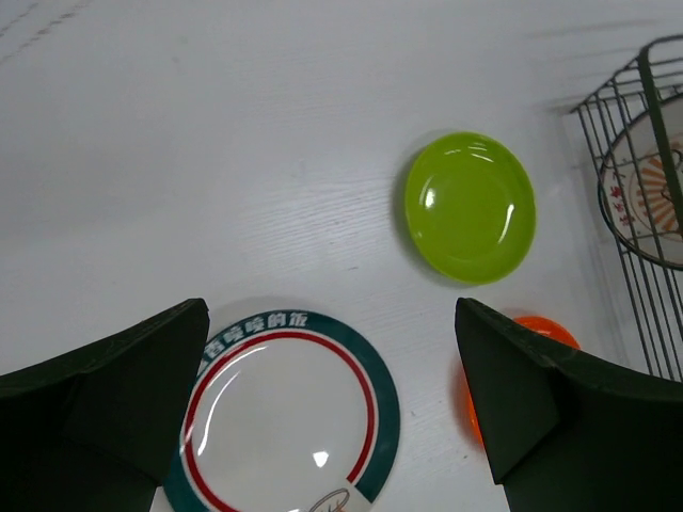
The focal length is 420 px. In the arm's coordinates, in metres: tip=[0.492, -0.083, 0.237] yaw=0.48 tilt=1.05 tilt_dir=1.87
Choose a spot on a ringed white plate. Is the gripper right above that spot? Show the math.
Ringed white plate: pixel (624, 197)
Going straight down, the gripper lands at: (265, 313)
Gap right in the image ≈ 0.383 m
Gap up in the image ≈ 0.123 m
Image right, in the arm's axes = (cos(yaw), sin(yaw)) = (cos(0.48), sin(0.48)) = (0.887, 0.462)
Image up, in the arm's axes = (-sin(yaw), cos(yaw)) = (-0.462, 0.887)
Move = gap right × image right + gap up × image up = 0.383 × (0.887, 0.462) + 0.123 × (-0.462, 0.887) = (0.283, 0.286) m
Target = tip + move = (0.492, -0.083) + (0.283, 0.286) = (0.775, 0.203) m
Length of the move = √(0.283² + 0.286²) = 0.402 m
Lined up (within 0.02 m)? 0.402 ≥ 0.02, so no
